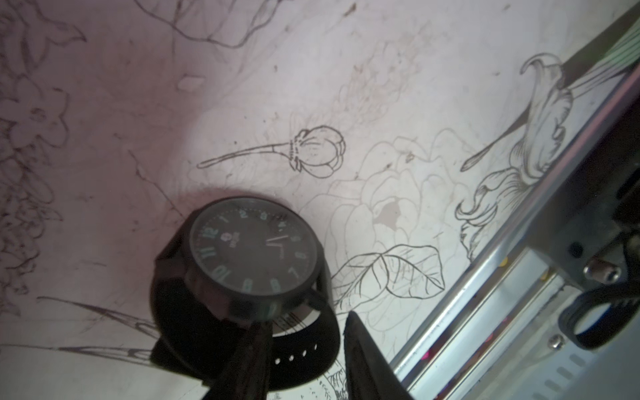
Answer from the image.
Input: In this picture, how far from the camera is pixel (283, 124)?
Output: 3.4 inches
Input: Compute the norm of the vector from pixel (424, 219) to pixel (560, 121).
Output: 3.0 inches
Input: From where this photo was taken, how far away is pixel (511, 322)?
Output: 5.2 inches
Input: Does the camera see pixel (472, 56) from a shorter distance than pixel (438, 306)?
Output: yes
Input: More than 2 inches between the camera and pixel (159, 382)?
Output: yes
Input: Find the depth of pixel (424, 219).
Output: 4.2 inches
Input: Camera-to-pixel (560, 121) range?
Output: 4.1 inches
